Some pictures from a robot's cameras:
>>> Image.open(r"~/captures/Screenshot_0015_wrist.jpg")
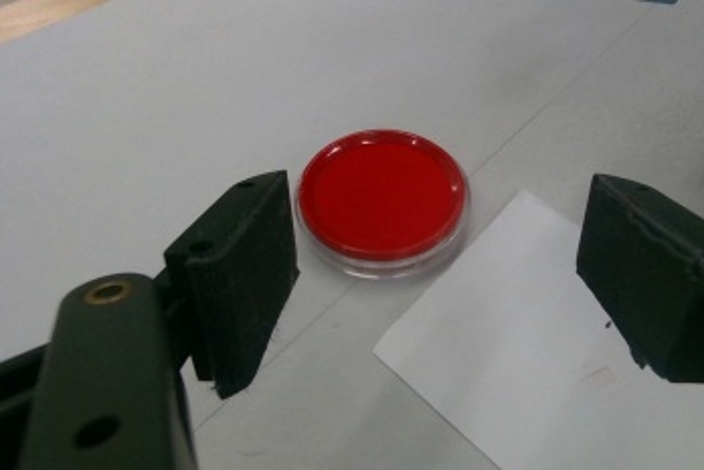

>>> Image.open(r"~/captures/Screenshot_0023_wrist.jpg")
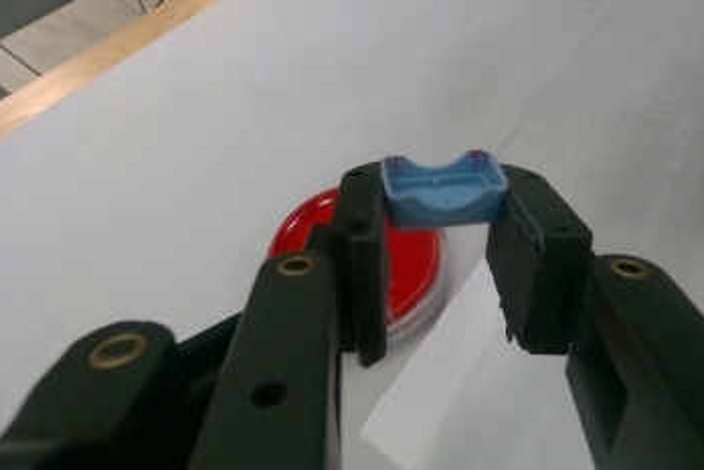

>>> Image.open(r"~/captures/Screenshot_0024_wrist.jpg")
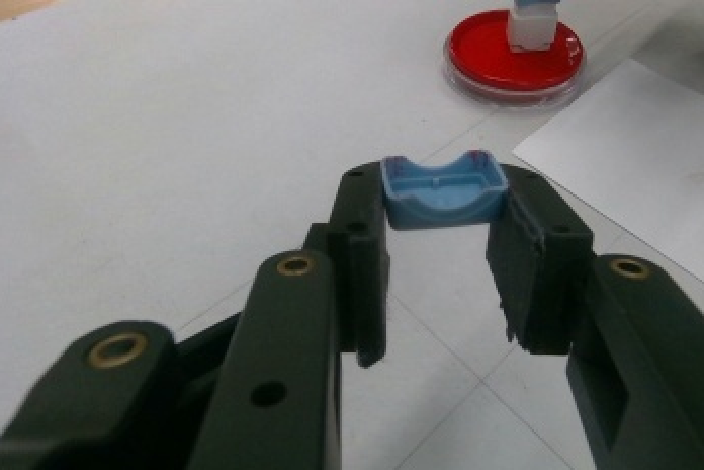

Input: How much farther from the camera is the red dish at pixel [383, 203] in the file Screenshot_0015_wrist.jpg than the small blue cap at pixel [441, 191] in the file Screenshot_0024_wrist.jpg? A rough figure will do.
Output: 11 cm
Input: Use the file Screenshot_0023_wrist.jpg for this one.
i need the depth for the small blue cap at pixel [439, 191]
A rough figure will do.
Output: approximately 9 cm
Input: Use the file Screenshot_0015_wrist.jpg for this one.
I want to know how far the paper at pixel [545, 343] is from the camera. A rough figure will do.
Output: approximately 18 cm
